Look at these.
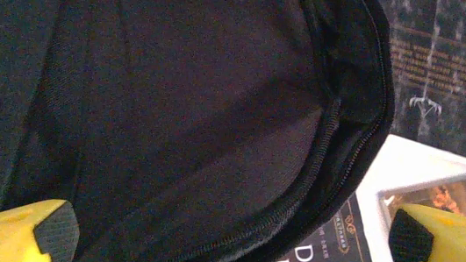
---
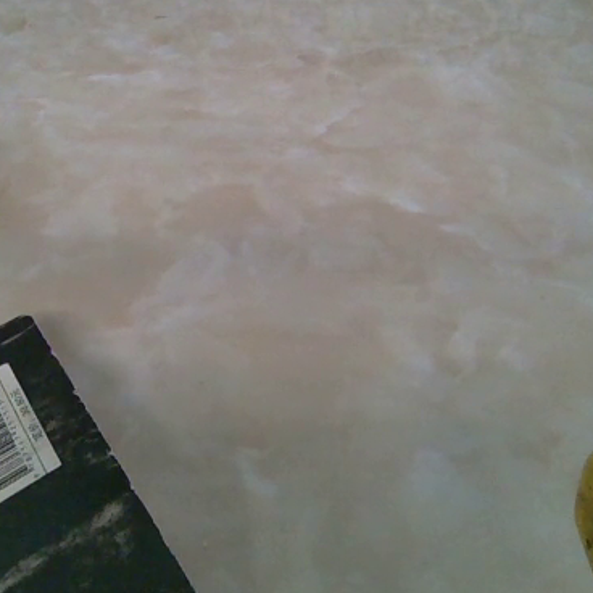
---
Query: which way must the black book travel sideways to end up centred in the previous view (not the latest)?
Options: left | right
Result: left
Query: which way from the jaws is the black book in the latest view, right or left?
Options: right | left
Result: left
